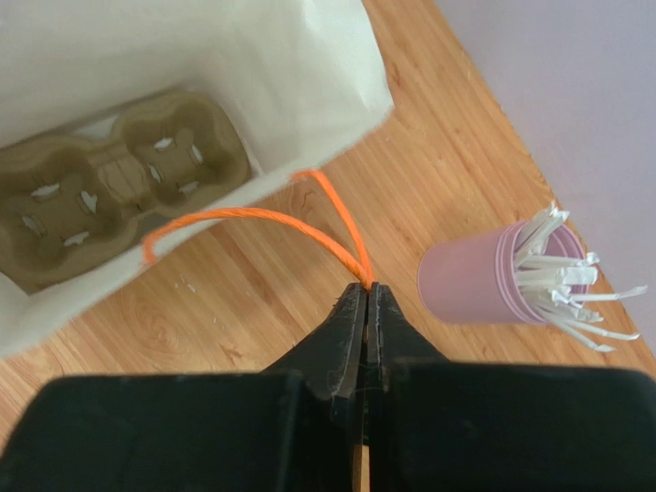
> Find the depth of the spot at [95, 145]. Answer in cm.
34.1 cm or so.
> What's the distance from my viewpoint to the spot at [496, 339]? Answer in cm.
Looks like 56.0 cm.
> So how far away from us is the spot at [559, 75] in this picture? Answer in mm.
Approximately 531 mm.
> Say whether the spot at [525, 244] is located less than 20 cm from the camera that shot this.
No
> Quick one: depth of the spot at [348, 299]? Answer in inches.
Its depth is about 4.9 in.
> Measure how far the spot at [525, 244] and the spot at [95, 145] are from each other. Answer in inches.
It's about 14.2 in.
